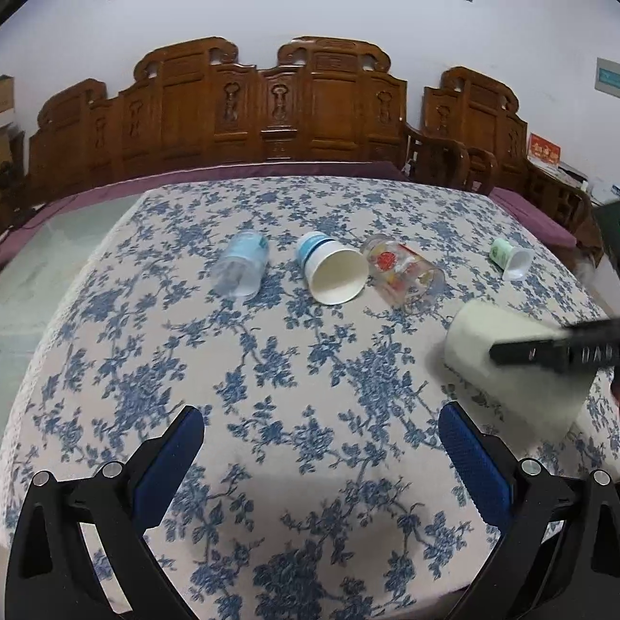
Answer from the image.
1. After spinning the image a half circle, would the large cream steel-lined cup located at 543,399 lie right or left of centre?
Left
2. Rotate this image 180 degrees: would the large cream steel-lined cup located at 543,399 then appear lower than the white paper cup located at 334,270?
No
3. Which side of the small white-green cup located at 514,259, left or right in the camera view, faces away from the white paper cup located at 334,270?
Right
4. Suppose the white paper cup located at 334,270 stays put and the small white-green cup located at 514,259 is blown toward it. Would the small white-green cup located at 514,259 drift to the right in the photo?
No
